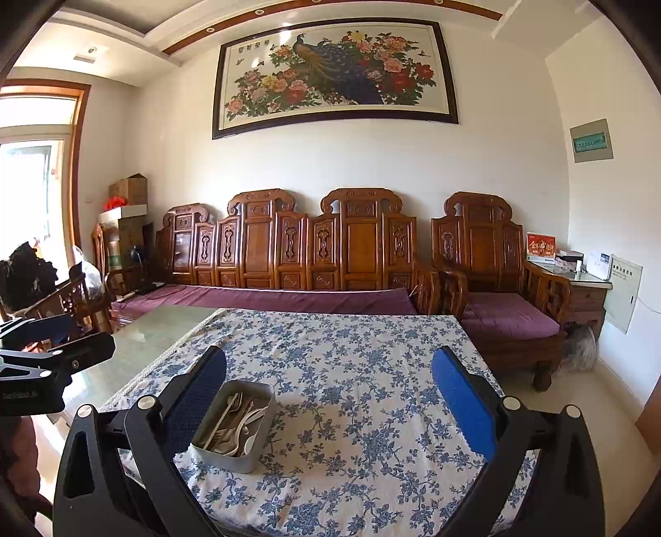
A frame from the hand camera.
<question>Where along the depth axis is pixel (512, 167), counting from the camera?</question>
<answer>53.0 in.</answer>
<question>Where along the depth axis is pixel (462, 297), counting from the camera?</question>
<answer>38.4 in.</answer>
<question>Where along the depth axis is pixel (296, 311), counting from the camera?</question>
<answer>51.5 in.</answer>
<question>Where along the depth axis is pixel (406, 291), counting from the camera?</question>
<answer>59.5 in.</answer>
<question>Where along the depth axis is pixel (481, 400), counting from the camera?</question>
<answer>2.7 in.</answer>
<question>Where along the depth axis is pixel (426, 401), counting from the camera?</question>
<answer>19.9 in.</answer>
